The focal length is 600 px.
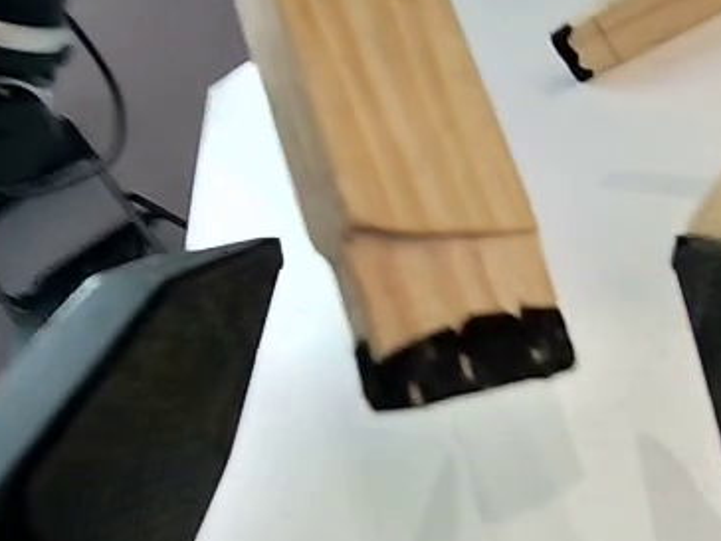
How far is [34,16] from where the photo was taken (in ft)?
1.08

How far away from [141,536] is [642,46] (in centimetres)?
32.4

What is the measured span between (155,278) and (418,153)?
59 millimetres

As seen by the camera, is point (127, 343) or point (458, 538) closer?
point (127, 343)

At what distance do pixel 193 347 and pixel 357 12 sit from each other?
0.08 metres

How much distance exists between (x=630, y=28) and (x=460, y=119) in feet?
0.76

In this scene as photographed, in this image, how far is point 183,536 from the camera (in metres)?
0.08

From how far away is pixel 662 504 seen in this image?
160mm

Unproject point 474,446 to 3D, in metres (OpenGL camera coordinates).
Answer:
(0.040, -0.062, -0.212)

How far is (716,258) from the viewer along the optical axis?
0.261 feet

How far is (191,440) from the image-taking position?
8.0cm

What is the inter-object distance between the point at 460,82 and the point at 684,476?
126 mm

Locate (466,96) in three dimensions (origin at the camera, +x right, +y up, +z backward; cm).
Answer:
(2.3, 3.8, -12.6)

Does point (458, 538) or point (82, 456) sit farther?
point (458, 538)

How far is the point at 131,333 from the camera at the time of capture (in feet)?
0.23

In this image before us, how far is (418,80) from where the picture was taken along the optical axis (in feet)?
0.41

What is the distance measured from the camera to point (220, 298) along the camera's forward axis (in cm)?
8.4

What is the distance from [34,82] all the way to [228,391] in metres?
0.32

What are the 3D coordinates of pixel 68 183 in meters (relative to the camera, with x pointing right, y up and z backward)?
(-0.159, 0.049, -0.361)

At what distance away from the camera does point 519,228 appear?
120mm
